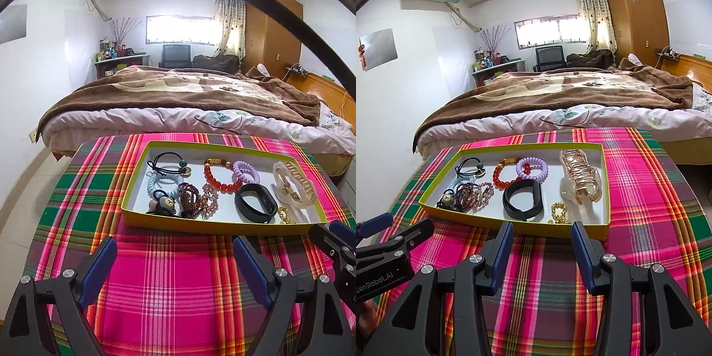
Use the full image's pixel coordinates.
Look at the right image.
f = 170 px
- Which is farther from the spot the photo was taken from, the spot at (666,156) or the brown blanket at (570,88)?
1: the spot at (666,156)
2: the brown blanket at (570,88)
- 2
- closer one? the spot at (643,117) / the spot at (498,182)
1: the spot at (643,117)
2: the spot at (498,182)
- 2
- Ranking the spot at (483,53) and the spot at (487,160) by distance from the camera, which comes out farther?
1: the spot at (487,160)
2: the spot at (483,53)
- 2
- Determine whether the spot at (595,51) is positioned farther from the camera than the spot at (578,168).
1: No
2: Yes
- 2
